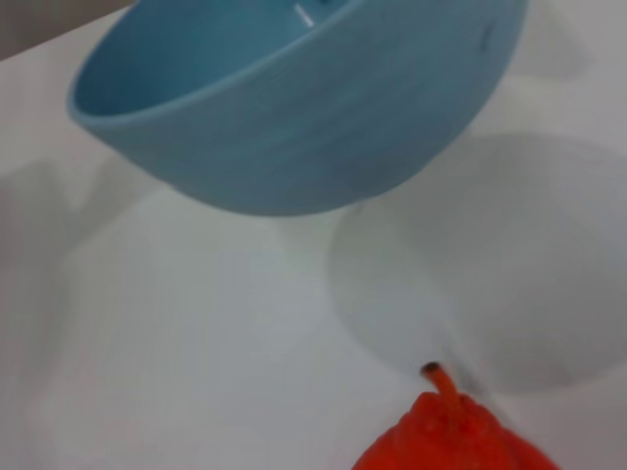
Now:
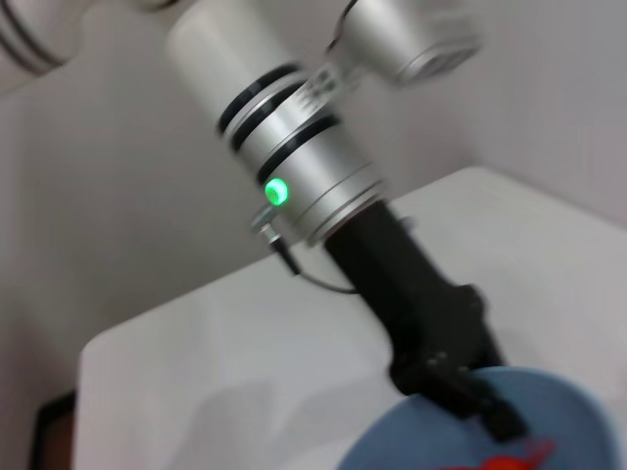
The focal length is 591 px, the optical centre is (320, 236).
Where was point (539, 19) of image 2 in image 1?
out of view
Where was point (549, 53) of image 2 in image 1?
out of view
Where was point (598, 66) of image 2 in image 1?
out of view
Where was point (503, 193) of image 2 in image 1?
out of view
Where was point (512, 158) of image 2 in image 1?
out of view
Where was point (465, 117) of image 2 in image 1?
out of view
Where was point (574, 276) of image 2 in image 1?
out of view
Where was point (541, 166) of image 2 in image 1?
out of view
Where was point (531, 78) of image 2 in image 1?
out of view
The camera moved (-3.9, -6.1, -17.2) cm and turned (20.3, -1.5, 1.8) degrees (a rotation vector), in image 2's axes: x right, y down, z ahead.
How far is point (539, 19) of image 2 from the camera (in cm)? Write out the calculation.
Match in image 1: out of view, so can't triangulate
Estimated depth ≈ 63.2 cm
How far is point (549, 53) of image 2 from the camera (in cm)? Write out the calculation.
Match in image 1: out of view, so can't triangulate
Estimated depth ≈ 63.5 cm
